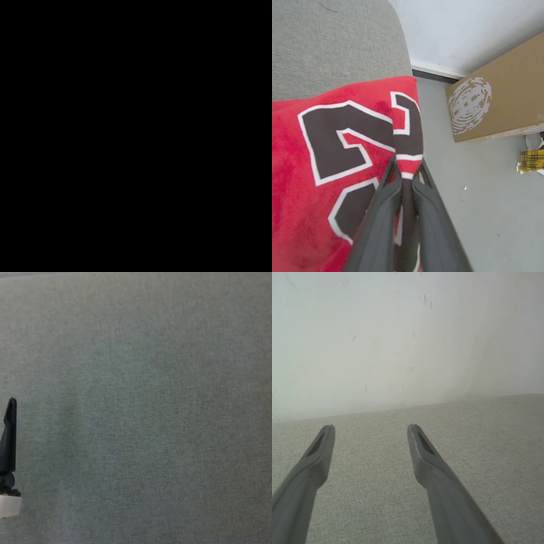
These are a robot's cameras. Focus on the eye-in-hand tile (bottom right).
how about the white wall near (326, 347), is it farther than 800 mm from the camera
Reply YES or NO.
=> NO
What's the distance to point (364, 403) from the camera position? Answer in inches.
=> roughly 20.2 in
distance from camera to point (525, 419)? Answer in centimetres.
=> roughly 40.3 cm
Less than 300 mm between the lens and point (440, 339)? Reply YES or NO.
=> NO
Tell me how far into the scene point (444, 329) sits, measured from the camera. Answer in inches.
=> roughly 19.4 in
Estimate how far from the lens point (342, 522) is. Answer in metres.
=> roughly 0.176 m
